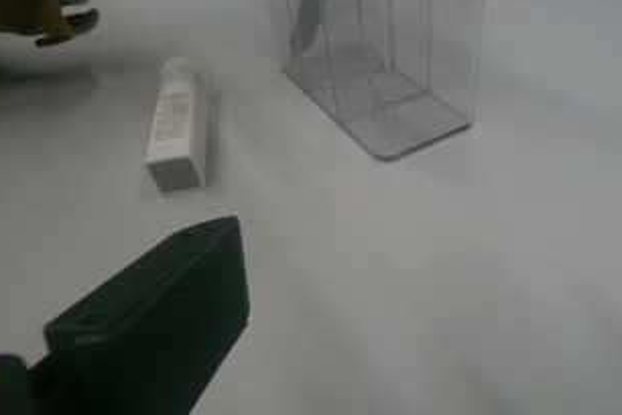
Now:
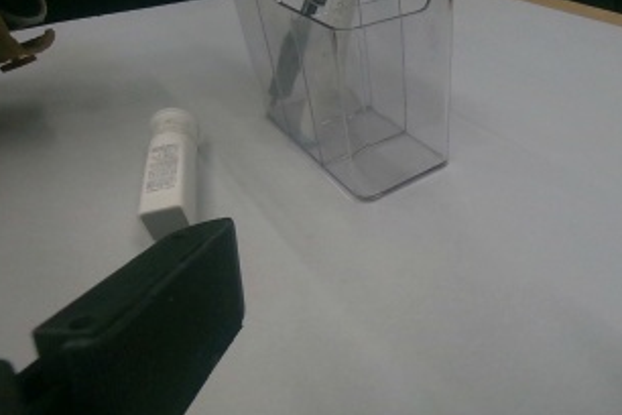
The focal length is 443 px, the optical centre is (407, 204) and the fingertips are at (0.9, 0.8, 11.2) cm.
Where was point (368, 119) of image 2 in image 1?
[390, 77]
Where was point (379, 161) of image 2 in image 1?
[399, 121]
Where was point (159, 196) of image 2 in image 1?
[167, 145]
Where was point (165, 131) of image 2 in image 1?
[176, 79]
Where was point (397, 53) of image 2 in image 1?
[424, 4]
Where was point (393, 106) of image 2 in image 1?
[417, 64]
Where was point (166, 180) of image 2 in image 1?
[175, 129]
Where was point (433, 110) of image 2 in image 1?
[460, 70]
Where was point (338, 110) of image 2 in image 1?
[358, 67]
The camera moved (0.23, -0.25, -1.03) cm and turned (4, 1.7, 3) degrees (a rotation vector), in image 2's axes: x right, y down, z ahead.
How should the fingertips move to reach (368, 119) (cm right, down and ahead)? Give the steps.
Match in image 1: (390, 77)
Lens distortion: small
Corrected for the turn = (390, 77) rotated by (-4, -1.7, -3) degrees = (371, 111)
Parallax in y = 111 − 119 = -8 px, too small to triangulate
Depth by eye ≈ 19.8 cm
Right of the camera = (x − centre x) × depth ÷ focal length = (368 − 407) × 19.8 ÷ 443 = -1.7 cm
Down from the camera = (y − centre y) × depth ÷ focal length = (119 − 204) × 19.8 ÷ 443 = -3.8 cm
Offset = (right, down, depth) − fingertips = (-1.7, -3.8, 19.8) − (0.9, 0.8, 11.2) = (-2.6, -4.6, 8.6) cm
Is that point where the fingertips would close? no
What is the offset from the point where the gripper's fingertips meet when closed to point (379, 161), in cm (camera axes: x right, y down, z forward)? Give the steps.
Match in image 1: (399, 121)
Lens distortion: small
Corrected for the turn = (399, 121) rotated by (-4, -1.7, -3) degrees = (383, 153)
Parallax in y = 153 − 161 = -8 px, too small to triangulate
Depth by eye ≈ 21.6 cm
Right of the camera = (x − centre x) × depth ÷ focal length = (379 − 407) × 21.6 ÷ 443 = -1.4 cm
Down from the camera = (y − centre y) × depth ÷ focal length = (161 − 204) × 21.6 ÷ 443 = -2.1 cm
Offset = (right, down, depth) − fingertips = (-1.4, -2.1, 21.6) − (0.9, 0.8, 11.2) = (-2.3, -2.9, 10.4) cm
Is that point where the fingertips would close? no
